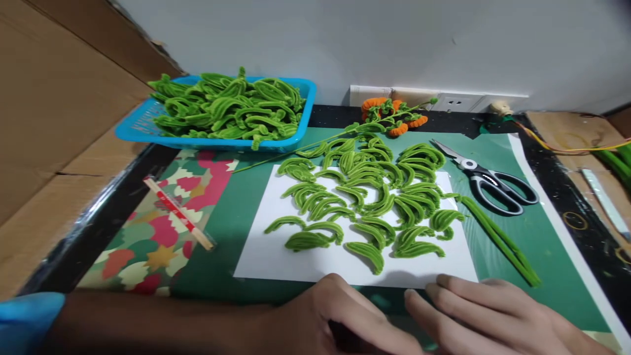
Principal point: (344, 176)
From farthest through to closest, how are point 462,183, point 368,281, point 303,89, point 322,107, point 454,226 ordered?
point 322,107
point 303,89
point 462,183
point 454,226
point 368,281

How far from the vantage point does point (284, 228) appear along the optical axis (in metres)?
0.221

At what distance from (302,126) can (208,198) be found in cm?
20.6

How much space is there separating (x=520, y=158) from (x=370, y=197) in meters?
0.294

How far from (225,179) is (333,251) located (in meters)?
0.226

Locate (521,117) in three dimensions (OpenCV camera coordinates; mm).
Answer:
(377, -167, 337)

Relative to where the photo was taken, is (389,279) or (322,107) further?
(322,107)

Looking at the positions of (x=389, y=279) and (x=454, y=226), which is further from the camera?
(x=454, y=226)

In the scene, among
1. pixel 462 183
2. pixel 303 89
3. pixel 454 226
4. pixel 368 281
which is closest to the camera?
pixel 368 281

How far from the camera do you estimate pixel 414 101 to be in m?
0.322

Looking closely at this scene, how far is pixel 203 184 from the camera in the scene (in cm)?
25.5

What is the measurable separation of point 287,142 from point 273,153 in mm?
78

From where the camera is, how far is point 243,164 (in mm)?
274

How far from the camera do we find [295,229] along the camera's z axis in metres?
0.221

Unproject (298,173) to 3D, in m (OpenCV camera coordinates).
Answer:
(-0.074, -0.005, 0.252)

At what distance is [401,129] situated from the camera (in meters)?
0.288

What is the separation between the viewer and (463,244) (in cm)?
21.4

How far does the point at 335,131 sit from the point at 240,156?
0.189 meters

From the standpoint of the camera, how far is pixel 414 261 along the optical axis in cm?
20.3

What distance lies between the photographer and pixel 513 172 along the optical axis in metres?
0.277

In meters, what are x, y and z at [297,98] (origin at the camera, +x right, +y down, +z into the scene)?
(-0.083, -0.180, 0.276)

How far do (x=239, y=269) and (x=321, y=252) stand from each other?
10.2cm
